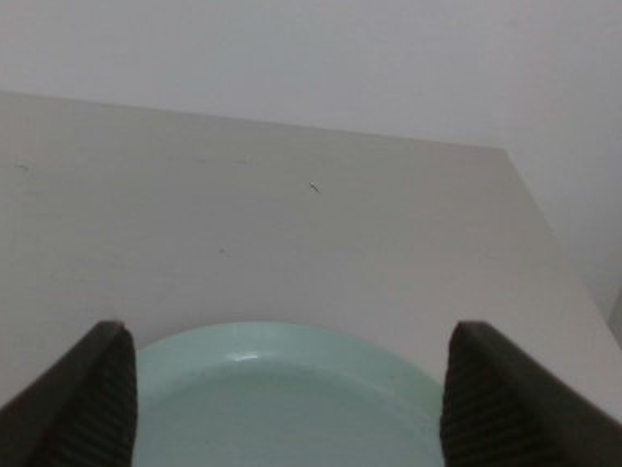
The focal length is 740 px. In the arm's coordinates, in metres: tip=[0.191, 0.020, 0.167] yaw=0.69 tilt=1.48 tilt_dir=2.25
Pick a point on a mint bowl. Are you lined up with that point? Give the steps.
Mint bowl: at (274, 394)
Going straight down, the gripper lands: below the picture
Offset right in the picture ~ 0.016 m
Offset up in the picture ~ 0.172 m
Picture right, in the arm's axes = (cos(yaw), sin(yaw)) = (cos(0.69), sin(0.69)) = (0.771, 0.637)
Picture up, in the arm's axes = (-sin(yaw), cos(yaw)) = (-0.637, 0.771)
Move = offset right * picture right + offset up * picture up = 0.016 * (0.771, 0.637) + 0.172 * (-0.637, 0.771) = (-0.097, 0.143) m
Goal = tip + move = (0.191, 0.020) + (-0.097, 0.143) = (0.094, 0.163) m
Distance to move = sqrt((-0.097)**2 + 0.143**2) = 0.173 m
Lined up (within 0.02 m)? 0.173 >= 0.02, so no
